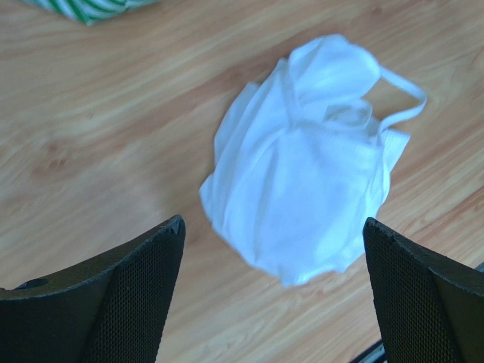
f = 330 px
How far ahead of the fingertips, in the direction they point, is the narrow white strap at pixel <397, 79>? 6.8 in.
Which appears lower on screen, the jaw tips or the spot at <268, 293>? The spot at <268, 293> is lower in the image.
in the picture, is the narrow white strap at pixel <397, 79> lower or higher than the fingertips The narrow white strap at pixel <397, 79> is higher in the picture.
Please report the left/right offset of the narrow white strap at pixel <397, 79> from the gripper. It comes to 4.2 in right.
